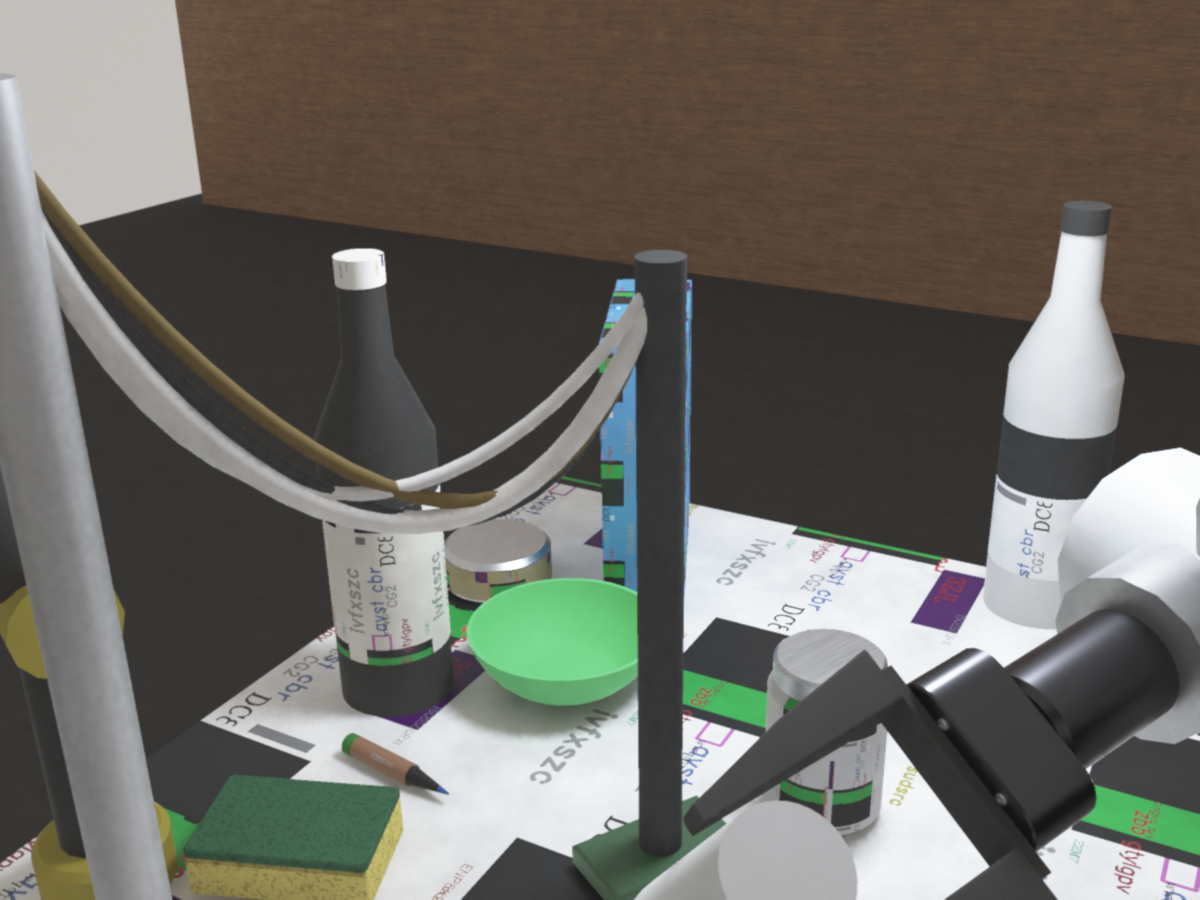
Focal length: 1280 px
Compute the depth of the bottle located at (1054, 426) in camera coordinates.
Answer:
87.4 centimeters
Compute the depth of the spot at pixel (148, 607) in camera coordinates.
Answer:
263.0 centimeters
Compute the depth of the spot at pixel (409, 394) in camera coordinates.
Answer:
79.1 centimeters
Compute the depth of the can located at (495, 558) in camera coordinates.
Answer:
97.4 centimeters
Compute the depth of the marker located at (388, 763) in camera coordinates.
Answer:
78.1 centimeters
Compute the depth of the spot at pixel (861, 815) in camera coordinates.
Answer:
72.3 centimeters
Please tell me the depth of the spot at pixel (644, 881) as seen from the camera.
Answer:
67.9 centimeters
